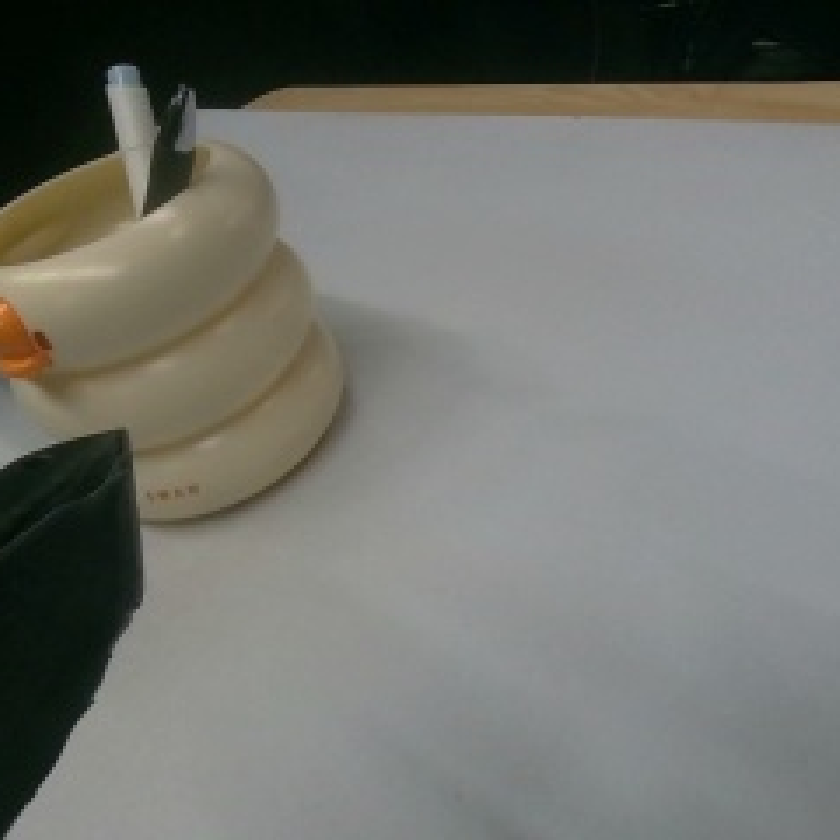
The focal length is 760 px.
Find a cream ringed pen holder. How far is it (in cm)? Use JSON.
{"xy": [145, 323], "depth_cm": 20.3}
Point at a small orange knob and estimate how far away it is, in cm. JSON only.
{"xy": [15, 348], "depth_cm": 19.7}
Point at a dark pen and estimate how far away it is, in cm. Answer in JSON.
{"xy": [169, 173], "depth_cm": 20.9}
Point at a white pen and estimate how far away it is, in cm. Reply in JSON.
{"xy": [134, 120], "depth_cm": 24.3}
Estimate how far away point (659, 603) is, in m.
0.19
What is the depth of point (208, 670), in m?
0.21
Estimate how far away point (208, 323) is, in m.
0.22
